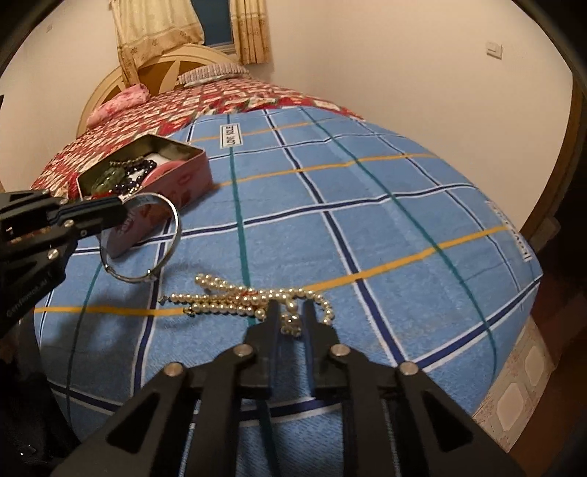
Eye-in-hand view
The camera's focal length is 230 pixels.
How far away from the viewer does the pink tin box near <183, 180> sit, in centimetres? 21.0cm
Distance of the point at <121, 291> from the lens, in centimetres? 15.3cm
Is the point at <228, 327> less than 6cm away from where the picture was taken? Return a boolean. false
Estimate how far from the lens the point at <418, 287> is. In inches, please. 5.5in
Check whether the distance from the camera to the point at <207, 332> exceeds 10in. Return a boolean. false
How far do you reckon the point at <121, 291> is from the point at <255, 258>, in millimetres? 122mm
